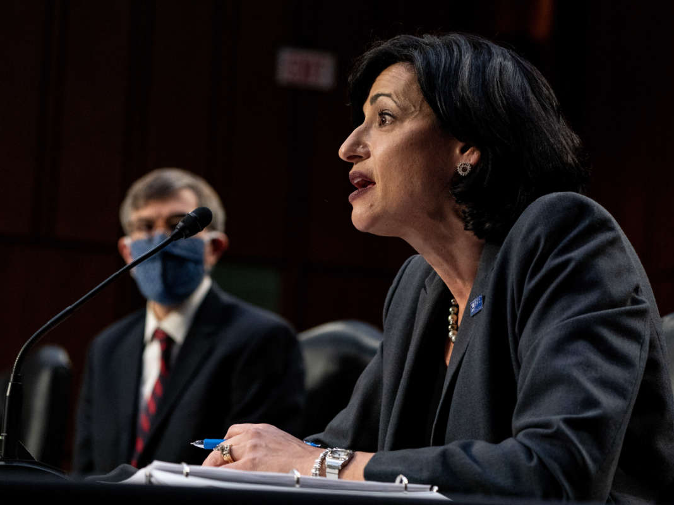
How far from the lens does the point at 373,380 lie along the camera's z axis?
389 centimetres

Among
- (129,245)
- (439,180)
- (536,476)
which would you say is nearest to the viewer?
(536,476)

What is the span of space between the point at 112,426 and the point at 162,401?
0.40m

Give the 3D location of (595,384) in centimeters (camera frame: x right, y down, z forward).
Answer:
(36, 18, 259)

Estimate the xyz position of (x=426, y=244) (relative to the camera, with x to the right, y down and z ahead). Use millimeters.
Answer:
(173, -15, 3661)

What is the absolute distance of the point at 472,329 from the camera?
3192mm

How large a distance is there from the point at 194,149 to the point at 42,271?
1349 mm

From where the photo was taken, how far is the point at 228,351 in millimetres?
6562

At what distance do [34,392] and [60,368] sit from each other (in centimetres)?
13

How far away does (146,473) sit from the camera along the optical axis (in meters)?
2.05

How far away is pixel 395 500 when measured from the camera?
5.42ft

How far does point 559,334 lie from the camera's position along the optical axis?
2690mm

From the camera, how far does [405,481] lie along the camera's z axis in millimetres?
2199

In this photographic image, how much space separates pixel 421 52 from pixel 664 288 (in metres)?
7.20

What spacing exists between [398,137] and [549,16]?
8447 mm

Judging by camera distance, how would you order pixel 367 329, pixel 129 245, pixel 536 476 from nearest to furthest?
pixel 536 476
pixel 367 329
pixel 129 245

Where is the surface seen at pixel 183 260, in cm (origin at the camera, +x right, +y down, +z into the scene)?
(-56, 3, 685)

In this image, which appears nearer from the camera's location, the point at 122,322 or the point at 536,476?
the point at 536,476

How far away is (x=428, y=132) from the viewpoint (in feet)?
11.8

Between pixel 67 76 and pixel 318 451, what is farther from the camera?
pixel 67 76

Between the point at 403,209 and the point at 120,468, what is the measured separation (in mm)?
959

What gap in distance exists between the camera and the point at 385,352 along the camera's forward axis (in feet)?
12.6

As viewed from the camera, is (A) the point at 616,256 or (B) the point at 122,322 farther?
(B) the point at 122,322
